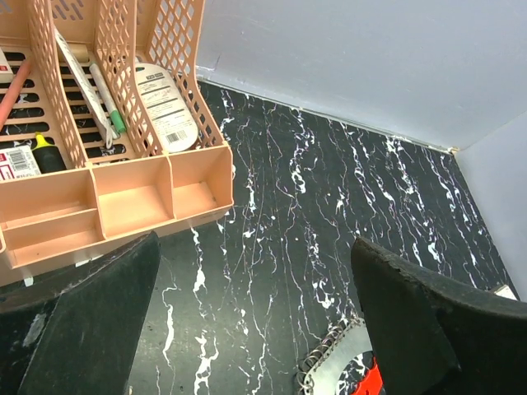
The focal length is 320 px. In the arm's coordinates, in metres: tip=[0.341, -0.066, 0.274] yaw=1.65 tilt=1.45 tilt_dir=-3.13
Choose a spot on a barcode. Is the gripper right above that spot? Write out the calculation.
Barcode: at (17, 155)
Spot straight below the gripper: (146, 332)
Gap right in the image ≈ -0.174 m
Gap up in the image ≈ 0.165 m
Image right, in the arm's axes = (cos(yaw), sin(yaw)) = (cos(1.65), sin(1.65)) = (-0.079, 0.997)
Image up, in the arm's axes = (-sin(yaw), cos(yaw)) = (-0.997, -0.079)
Move = gap right × image right + gap up × image up = -0.174 × (-0.079, 0.997) + 0.165 × (-0.997, -0.079) = (-0.151, -0.187) m
Goal = tip + move = (0.341, -0.066) + (-0.151, -0.187) = (0.190, -0.253) m
Length of the move = √((-0.151)² + (-0.187)²) = 0.240 m
Lined up (within 0.02 m)? 0.240 ≥ 0.02, so no
